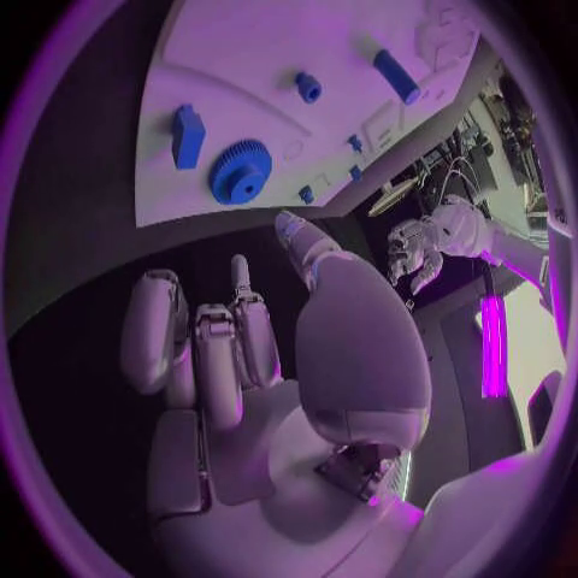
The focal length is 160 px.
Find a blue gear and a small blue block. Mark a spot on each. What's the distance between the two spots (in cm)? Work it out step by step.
Blue gear: pixel (241, 171), depth ≈ 12.1 cm
Small blue block: pixel (187, 133), depth ≈ 5.8 cm
Gap in the image plane ≈ 2.1 cm
Depth gap = 12.1 - 5.8 = 6.3 cm
Straight-line distance = √(gap in the image plane² + depth gap²) = √(2.1² + 6.3²) = 6.6 cm
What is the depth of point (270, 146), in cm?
13.3
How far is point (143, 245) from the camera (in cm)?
14.4
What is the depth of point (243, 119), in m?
0.094
